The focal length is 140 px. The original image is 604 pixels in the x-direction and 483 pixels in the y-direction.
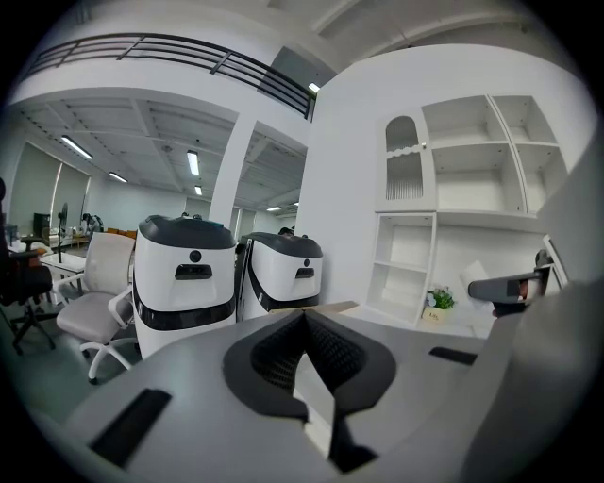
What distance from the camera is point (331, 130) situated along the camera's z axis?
54.48 inches

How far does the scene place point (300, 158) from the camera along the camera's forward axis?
2.397m

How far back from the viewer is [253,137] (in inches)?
74.30

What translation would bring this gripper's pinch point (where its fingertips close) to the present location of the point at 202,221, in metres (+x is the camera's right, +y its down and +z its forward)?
(-0.460, -0.143, 0.458)

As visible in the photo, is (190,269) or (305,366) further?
(190,269)

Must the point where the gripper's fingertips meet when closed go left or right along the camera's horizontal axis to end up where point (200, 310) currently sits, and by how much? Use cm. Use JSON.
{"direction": "left", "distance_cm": 48.9}

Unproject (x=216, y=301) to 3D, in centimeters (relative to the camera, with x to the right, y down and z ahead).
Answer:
(-42.8, 30.4, 62.2)

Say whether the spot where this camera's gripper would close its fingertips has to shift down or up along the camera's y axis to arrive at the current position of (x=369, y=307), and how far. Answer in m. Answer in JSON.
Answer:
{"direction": "down", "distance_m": 0.286}

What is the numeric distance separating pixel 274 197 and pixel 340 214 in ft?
13.532

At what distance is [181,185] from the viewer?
3950 mm

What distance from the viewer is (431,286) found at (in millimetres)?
537

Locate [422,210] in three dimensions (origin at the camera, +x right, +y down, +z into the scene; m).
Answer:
(0.521, -0.131, 0.507)

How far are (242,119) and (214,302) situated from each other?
173.1 cm

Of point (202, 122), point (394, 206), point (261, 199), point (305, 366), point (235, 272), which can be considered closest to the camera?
point (305, 366)

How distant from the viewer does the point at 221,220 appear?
1233 mm

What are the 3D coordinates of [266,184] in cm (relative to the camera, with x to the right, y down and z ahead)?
(-100.5, -159.8, 381.3)

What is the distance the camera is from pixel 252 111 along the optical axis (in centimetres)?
123.2

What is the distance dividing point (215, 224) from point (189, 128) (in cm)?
237.0

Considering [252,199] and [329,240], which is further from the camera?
[252,199]

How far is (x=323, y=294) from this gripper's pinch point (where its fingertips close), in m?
1.228

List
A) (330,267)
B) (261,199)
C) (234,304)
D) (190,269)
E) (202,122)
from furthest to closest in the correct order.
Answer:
(261,199) > (202,122) > (330,267) > (234,304) > (190,269)

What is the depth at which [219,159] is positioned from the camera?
100.86 inches

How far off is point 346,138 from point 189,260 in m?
1.590

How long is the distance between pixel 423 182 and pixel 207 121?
2.600 meters

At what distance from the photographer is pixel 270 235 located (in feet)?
3.057

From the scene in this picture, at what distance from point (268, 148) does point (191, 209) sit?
441.6cm

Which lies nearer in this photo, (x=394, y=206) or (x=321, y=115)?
(x=394, y=206)
